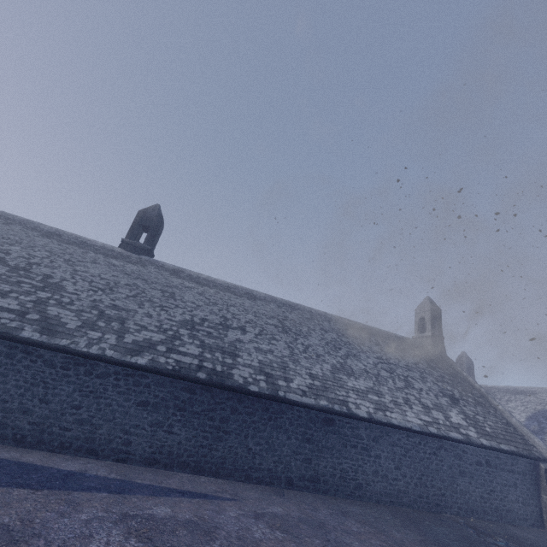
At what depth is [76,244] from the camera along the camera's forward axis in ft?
52.1

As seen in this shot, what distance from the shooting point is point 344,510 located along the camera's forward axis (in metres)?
8.97

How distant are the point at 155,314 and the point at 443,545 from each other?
1283 cm

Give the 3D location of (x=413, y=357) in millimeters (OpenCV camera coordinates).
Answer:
(9404, 5666, 18406)

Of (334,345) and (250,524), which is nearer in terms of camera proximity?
(250,524)

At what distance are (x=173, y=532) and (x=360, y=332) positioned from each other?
1596cm

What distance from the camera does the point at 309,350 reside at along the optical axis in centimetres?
1438

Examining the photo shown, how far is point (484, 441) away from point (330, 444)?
8.12 metres

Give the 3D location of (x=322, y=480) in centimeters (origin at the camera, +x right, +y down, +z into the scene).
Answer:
(184, 776, 1023)

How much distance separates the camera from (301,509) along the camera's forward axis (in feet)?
26.9

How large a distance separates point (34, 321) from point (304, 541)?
10.6m

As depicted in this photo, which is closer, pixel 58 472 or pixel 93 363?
pixel 58 472

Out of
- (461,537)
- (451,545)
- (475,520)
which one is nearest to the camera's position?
(451,545)

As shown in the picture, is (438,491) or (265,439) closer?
(265,439)

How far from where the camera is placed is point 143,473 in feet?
27.0

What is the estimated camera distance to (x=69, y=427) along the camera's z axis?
8.50 m

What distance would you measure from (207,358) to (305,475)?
5661mm

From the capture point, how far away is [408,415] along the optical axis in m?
12.6

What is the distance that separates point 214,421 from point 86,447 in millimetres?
3886

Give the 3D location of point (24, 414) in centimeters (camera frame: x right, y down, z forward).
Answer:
(-754, 428, 827)

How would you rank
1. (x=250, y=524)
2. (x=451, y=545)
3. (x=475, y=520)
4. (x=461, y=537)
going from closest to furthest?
(x=250, y=524) → (x=451, y=545) → (x=461, y=537) → (x=475, y=520)

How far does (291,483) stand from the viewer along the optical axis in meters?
9.88

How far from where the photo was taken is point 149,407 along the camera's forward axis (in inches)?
367
